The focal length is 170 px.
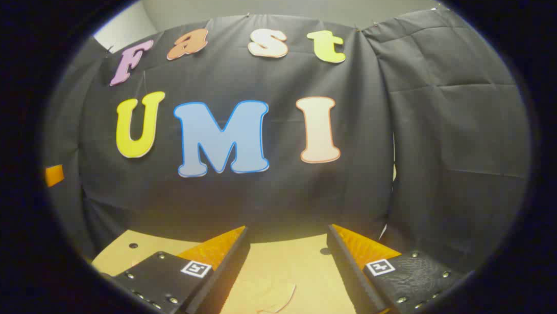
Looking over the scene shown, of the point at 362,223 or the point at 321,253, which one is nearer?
the point at 321,253

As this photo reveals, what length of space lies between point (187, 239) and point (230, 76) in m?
0.846

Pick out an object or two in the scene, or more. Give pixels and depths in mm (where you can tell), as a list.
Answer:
- black cloth wall (440, 121)
- shirt (262, 295)
- desk (297, 260): 493 mm

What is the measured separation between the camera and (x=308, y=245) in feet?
1.934

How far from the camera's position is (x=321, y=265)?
0.441 m

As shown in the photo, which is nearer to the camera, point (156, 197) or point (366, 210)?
point (156, 197)

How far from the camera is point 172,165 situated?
1.881 ft

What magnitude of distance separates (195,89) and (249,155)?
40.4 centimetres

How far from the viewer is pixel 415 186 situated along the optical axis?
480 mm

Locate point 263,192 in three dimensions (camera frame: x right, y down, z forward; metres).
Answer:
(-0.063, 0.163, 0.651)

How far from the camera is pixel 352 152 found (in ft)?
2.260

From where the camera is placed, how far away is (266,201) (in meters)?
0.652

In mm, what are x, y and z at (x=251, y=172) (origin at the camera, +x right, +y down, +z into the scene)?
(-106, 68, 643)

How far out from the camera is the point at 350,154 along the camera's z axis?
691 millimetres

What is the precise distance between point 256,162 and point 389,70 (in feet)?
2.848

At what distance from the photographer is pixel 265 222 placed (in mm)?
651

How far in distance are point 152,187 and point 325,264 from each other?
0.771 metres
